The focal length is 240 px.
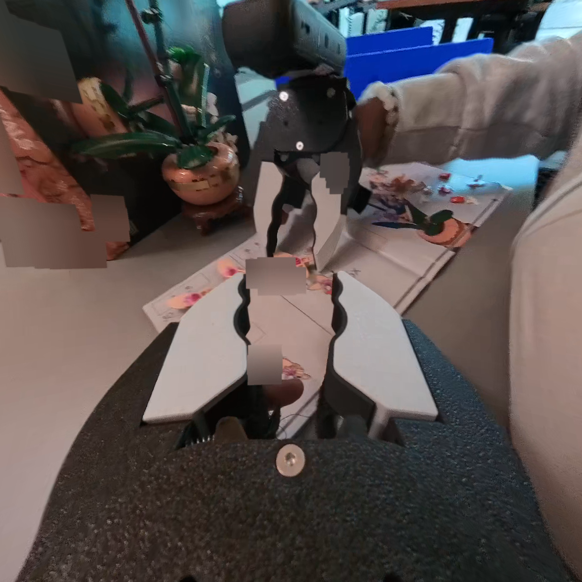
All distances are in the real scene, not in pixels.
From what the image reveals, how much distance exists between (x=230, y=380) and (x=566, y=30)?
5577mm

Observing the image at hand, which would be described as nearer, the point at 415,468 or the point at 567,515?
the point at 415,468

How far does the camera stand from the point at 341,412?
0.076m

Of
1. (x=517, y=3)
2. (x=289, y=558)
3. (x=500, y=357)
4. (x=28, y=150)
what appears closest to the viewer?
(x=289, y=558)

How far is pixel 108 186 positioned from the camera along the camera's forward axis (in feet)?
0.821

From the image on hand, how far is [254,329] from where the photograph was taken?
20.4 cm

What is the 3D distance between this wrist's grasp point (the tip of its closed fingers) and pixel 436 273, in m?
0.154

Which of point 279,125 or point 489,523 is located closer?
point 489,523

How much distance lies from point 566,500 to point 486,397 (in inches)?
2.14

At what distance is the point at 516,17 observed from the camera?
4.291 ft

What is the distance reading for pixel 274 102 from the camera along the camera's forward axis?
20.6cm

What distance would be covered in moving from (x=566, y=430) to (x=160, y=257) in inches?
13.05

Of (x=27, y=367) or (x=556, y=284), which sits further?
(x=27, y=367)

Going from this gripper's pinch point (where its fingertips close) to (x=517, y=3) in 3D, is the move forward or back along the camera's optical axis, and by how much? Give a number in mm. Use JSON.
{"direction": "forward", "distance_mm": 922}

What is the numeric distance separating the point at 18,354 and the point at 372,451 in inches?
11.85

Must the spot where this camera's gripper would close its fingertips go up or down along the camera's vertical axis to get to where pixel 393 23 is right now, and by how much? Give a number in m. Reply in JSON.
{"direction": "up", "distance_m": 1.514}

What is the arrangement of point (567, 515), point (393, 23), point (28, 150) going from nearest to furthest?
point (567, 515)
point (28, 150)
point (393, 23)

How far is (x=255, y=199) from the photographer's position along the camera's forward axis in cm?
23.2

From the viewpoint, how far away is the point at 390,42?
0.446m

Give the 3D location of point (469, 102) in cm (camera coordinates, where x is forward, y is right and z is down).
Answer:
(21.4, 15.7, -16.5)

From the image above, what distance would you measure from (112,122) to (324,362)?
29.5 cm

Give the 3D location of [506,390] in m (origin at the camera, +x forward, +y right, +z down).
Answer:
(0.158, 0.139, 0.065)

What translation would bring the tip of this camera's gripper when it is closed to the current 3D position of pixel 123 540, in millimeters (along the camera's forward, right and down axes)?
(-104, -28, 50)

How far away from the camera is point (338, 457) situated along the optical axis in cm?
5.0

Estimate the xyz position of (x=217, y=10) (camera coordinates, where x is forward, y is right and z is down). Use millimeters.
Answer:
(271, -81, -312)

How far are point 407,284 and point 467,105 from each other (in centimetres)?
16.7

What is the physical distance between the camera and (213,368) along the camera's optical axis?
0.074 meters
